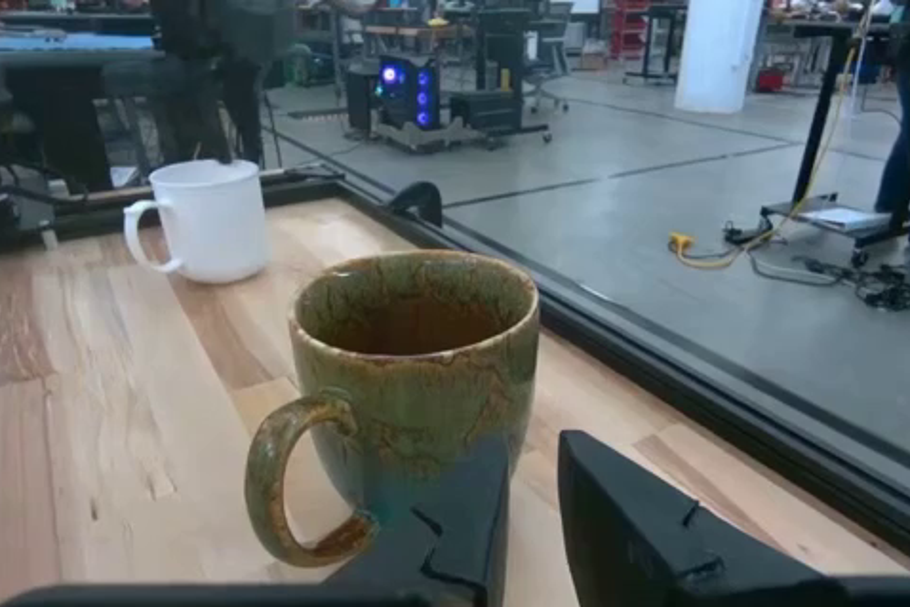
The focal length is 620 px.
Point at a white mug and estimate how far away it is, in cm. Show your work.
Location: (206, 200)
Edge pixels: (196, 160), (196, 280)
Span in pixels = 280 - 160 = 120 px
Real span: about 10.3 cm
Depth = focal length * real span / span in pixels = 620 * 10.3 / 120 = 53.2 cm
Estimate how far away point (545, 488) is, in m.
0.319
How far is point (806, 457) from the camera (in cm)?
31.9
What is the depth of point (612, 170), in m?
4.611
